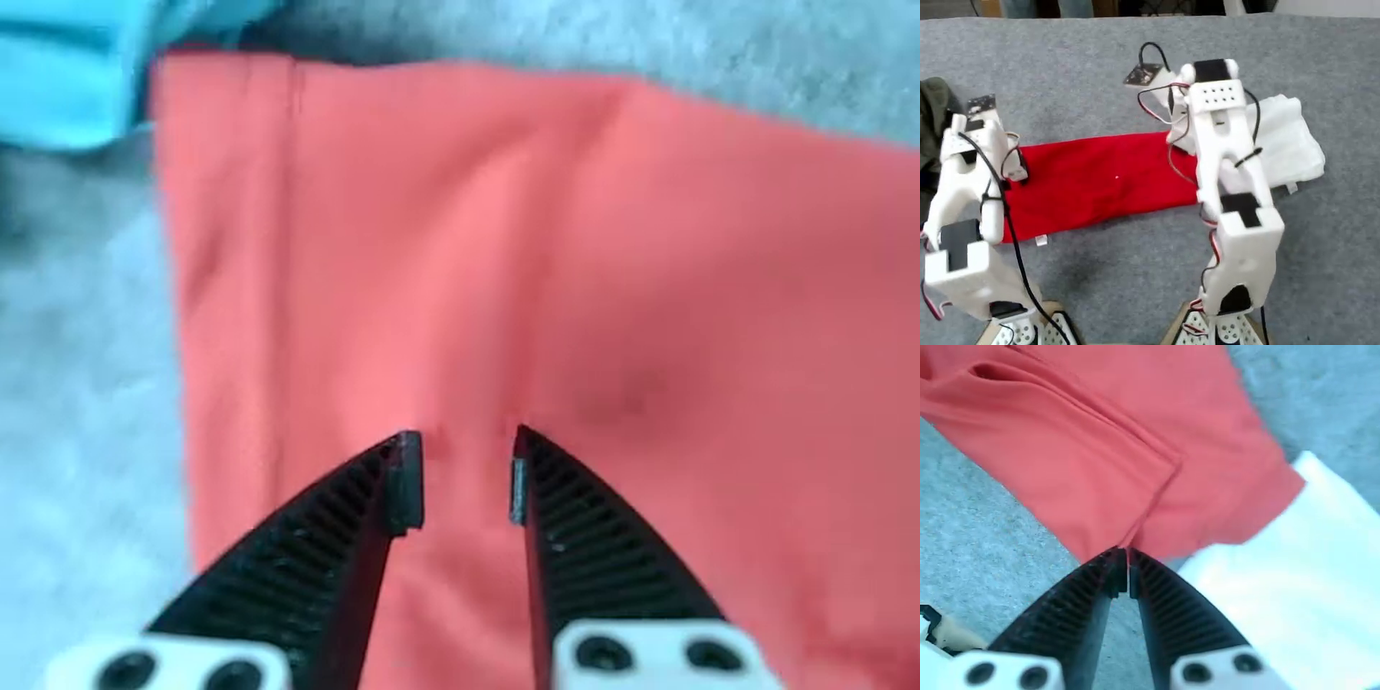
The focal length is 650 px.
1. I'd like the distance from the camera to the surface at column 485, row 59.
approximately 4.2 inches
2. I'd like the distance from the camera to the surface at column 650, row 271.
approximately 4.8 inches
3. I'd like the distance from the camera to the red shirt @ column 575, row 259.
approximately 4.8 inches
4. I'd like the distance from the camera to the light blue cloth @ column 86, row 71.
approximately 4.0 inches
